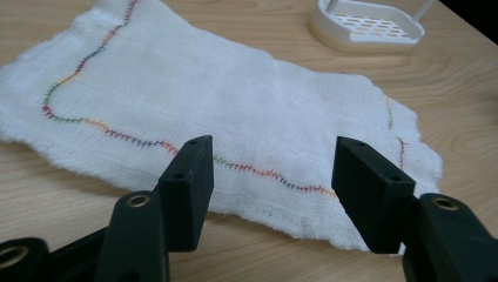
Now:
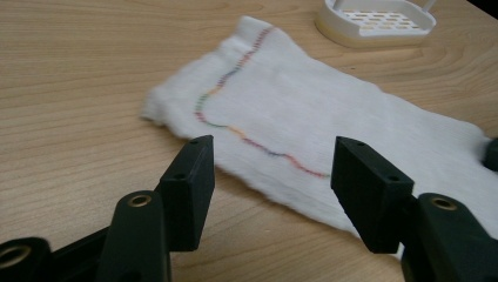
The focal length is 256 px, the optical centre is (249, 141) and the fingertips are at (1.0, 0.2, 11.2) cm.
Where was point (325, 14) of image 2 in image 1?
[317, 16]
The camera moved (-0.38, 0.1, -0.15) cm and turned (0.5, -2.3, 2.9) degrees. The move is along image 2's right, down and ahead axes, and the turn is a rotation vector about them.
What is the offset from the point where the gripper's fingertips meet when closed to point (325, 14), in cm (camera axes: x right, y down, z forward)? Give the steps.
Same point in image 1: (317, 16)
Lens distortion: small
With the camera's turn undone = (317, 16) rotated by (-0.5, 2.3, -2.9) degrees = (321, 14)
Disparity in x = 321 - 325 = -4 px, too small to triangulate
Estimated depth: about 26.6 cm
Right of the camera = (x - centre x) * depth / focal length = (325 - 249) * 26.6 / 256 = 7.9 cm
Down from the camera = (y - centre y) * depth / focal length = (14 - 141) * 26.6 / 256 = -13.2 cm
Offset = (right, down, depth) - fingertips = (7.9, -13.2, 26.6) - (1.0, 0.2, 11.2) = (6.9, -13.4, 15.4) cm
Between the fingers? no
